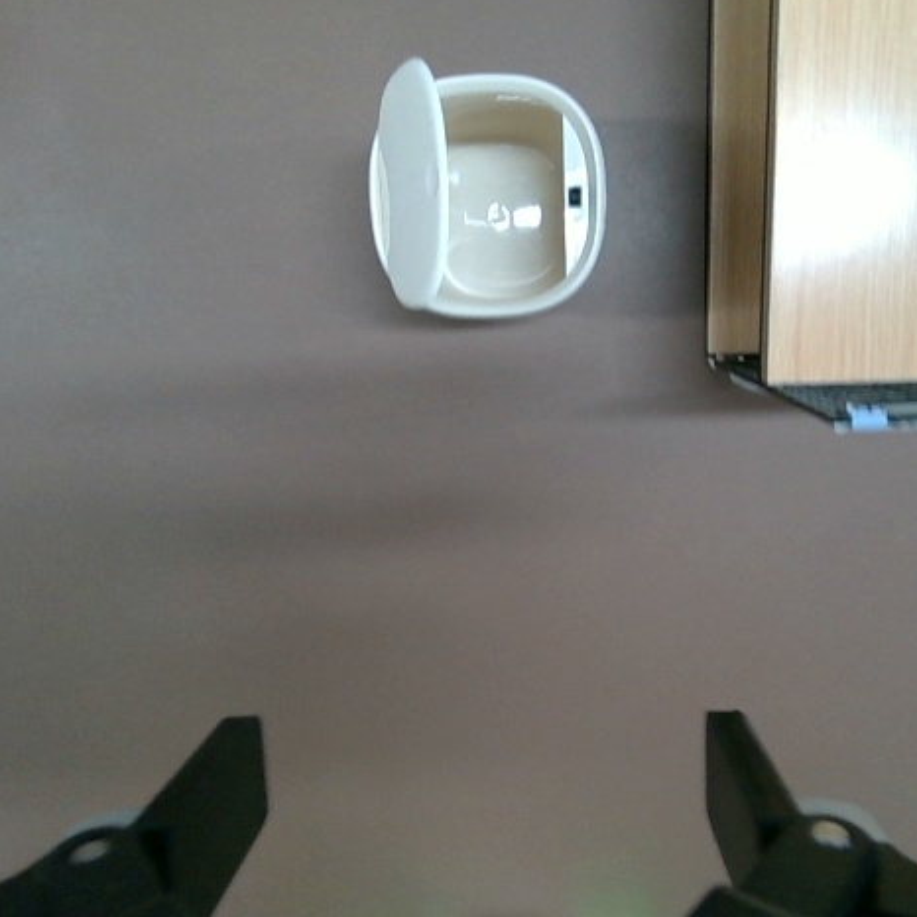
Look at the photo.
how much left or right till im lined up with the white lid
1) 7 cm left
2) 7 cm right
1
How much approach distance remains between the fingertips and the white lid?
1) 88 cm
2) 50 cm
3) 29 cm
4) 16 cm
3
